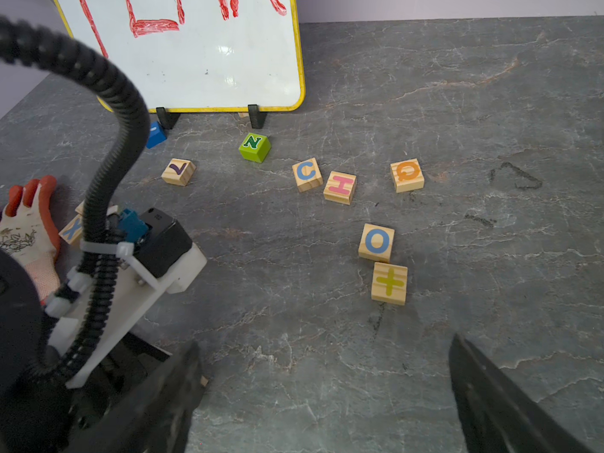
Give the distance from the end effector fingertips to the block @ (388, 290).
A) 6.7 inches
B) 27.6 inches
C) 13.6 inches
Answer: A
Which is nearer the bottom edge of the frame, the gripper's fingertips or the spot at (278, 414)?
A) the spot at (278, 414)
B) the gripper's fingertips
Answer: A
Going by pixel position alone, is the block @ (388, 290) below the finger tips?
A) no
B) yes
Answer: A
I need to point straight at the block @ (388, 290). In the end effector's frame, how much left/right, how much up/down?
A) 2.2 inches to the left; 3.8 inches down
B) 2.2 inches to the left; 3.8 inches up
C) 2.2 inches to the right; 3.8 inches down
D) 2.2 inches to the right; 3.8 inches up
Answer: C
